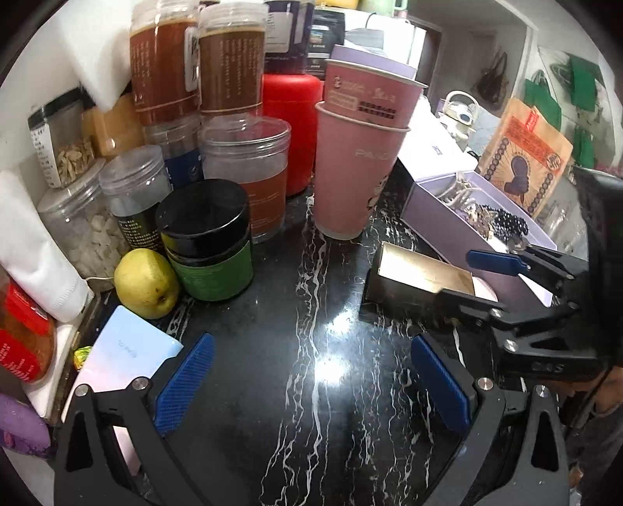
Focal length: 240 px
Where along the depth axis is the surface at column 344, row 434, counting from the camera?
13.5 cm

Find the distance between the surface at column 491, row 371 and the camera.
16.8 cm

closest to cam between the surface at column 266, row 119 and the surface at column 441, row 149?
the surface at column 266, row 119

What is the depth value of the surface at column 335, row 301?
20.8 cm

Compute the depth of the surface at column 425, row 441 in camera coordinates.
13.0 cm

